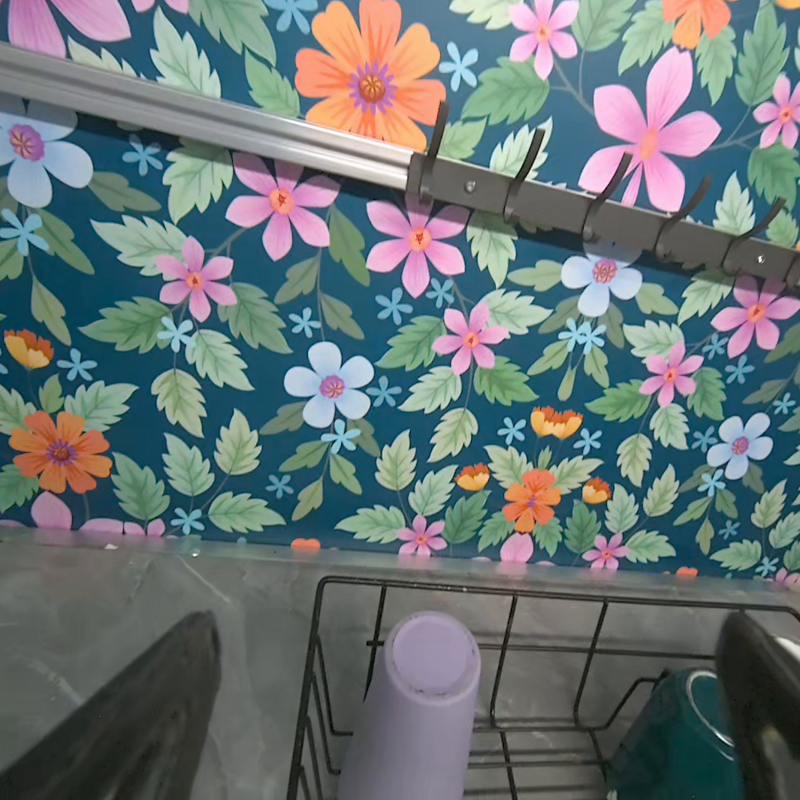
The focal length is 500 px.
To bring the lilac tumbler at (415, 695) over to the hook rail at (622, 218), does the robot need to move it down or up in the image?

up

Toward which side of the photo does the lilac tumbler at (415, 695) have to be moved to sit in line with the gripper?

right

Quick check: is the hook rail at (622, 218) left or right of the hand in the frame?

right

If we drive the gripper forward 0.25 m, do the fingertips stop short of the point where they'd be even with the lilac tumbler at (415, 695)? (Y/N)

N

